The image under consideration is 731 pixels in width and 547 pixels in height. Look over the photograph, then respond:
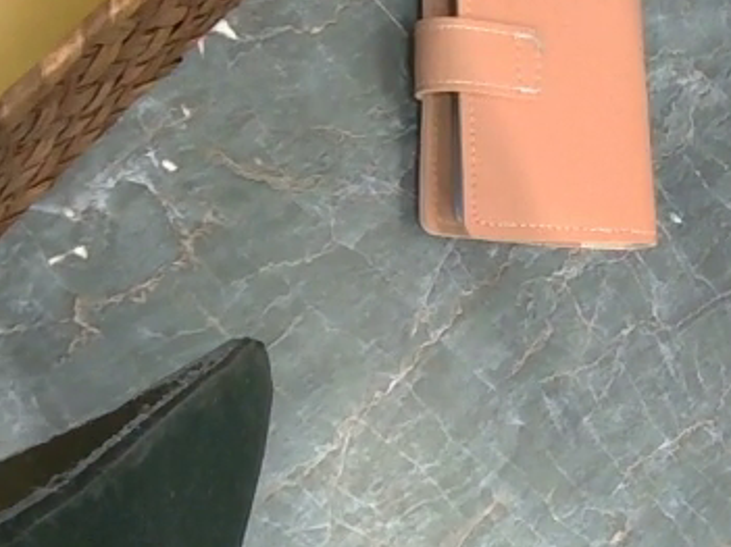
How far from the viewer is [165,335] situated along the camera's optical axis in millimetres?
245

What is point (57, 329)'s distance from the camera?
238 millimetres

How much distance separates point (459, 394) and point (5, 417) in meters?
0.12

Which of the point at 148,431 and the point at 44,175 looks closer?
the point at 148,431

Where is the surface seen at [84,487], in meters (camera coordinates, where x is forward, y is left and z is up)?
(0.097, 0.028, -0.021)

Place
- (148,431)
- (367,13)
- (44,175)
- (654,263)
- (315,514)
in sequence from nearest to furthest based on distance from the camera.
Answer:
(148,431), (44,175), (315,514), (367,13), (654,263)

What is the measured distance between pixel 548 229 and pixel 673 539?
0.372ft

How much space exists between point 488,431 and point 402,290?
0.05 metres

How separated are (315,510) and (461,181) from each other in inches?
3.86

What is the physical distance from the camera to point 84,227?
0.24m

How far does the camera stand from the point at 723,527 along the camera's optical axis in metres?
0.29

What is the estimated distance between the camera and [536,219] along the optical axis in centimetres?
25.7

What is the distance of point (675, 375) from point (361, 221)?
11.9 centimetres

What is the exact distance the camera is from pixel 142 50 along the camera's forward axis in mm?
211

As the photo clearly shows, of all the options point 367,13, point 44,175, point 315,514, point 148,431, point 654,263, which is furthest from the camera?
point 654,263

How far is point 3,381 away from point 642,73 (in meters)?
0.20

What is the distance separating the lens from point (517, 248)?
0.28 meters

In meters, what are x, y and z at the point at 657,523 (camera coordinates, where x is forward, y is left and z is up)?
(0.283, -0.095, -0.081)

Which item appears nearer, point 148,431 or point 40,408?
point 148,431

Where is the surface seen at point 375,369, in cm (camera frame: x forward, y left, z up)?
(26.1, -0.4, -2.7)

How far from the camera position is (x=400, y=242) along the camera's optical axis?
0.879 feet

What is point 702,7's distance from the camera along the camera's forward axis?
314mm

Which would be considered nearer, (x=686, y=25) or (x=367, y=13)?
(x=367, y=13)
